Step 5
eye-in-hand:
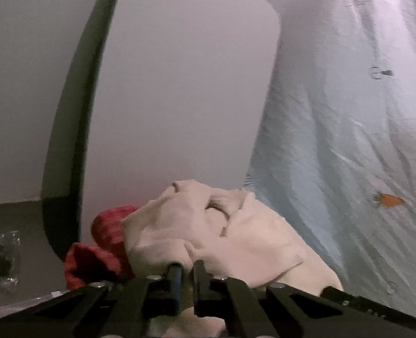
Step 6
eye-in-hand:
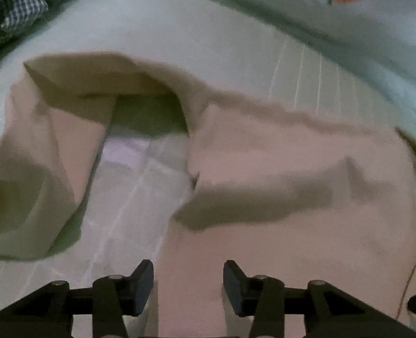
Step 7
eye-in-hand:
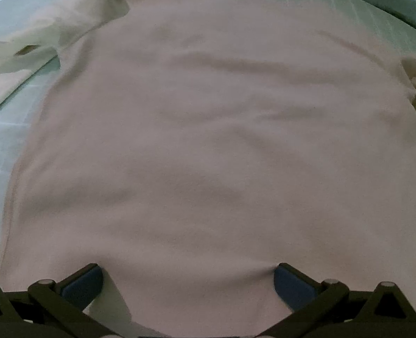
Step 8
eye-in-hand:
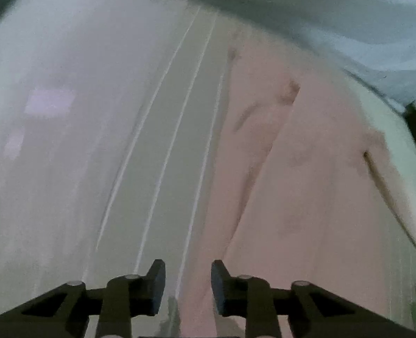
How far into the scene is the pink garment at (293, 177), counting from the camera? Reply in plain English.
28.9 centimeters.
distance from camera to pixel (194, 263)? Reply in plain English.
Estimated at 20.5 centimeters.
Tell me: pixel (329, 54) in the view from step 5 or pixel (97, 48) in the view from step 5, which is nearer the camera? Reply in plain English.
The closer one is pixel (97, 48) in the view from step 5.
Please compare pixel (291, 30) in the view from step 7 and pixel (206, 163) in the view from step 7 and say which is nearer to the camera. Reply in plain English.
Going with pixel (206, 163) in the view from step 7.
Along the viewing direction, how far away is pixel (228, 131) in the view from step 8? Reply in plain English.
About 29.5 centimeters from the camera.
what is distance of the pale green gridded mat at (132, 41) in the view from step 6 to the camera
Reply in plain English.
I'd say 30.1 centimeters.
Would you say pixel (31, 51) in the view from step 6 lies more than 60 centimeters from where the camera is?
No.
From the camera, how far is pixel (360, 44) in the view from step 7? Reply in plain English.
It's about 25.4 centimeters away.
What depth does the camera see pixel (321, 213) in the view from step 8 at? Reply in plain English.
Close to 27.7 centimeters.
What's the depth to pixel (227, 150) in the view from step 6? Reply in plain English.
Roughly 23.1 centimeters from the viewpoint.
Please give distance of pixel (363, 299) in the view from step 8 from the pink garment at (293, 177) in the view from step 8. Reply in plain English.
My estimate is 17.0 centimeters.
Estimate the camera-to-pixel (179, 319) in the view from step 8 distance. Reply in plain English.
Pixel (179, 319) in the view from step 8 sits about 17.7 centimeters away.
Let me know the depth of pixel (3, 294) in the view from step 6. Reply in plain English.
I'd estimate 11.9 centimeters.
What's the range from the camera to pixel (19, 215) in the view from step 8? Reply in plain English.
That's 17.4 centimeters.
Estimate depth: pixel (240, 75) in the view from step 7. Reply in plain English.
Looks like 20.1 centimeters.
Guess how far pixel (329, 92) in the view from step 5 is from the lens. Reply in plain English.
Roughly 54.0 centimeters from the viewpoint.
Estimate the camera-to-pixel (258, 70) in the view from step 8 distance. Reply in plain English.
Pixel (258, 70) in the view from step 8 sits about 39.1 centimeters away.
